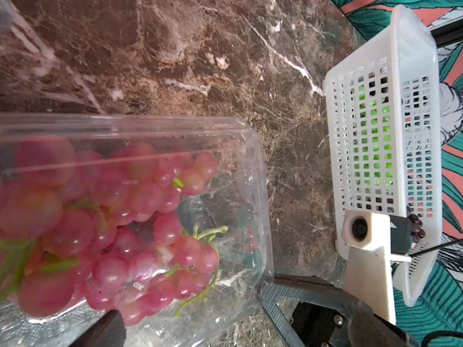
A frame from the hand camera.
Swinging the camera to the right, is the white basket at pixel x=382, y=85 lost from view later or earlier than the middle of the current shot?
later
Say someone nudges the white basket at pixel x=382, y=85 straight toward the middle of the picture. Would it slide left or right?
left
